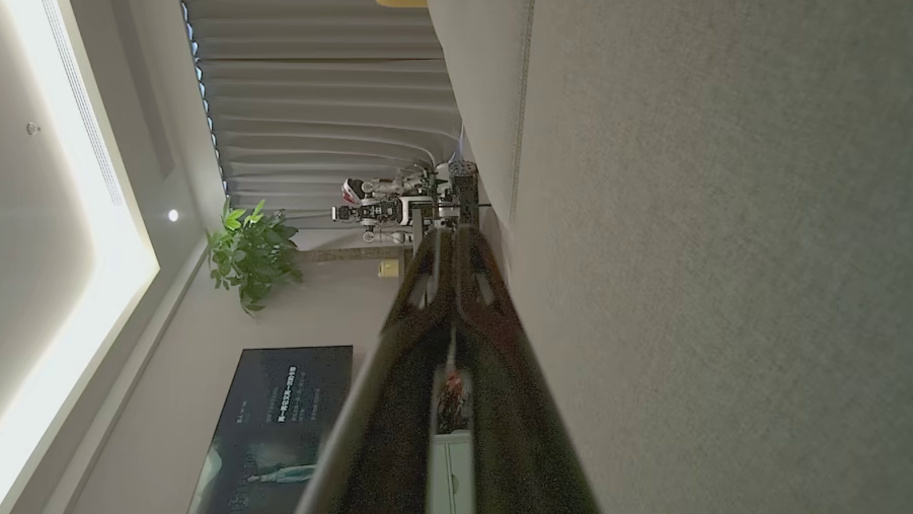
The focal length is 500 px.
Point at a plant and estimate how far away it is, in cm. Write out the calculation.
Location: (249, 246)
Opposite edges: (249, 214), (259, 309)
Span in pixels = sqrt((259 - 249)^2 + (309 - 214)^2) = 96 px
Actual span: about 72.1 cm
Depth = focal length * actual span / span in pixels = 500 * 72.1 / 96 = 375.5 cm
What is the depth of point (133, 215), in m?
3.359
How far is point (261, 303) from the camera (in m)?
3.719
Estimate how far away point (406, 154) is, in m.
4.270
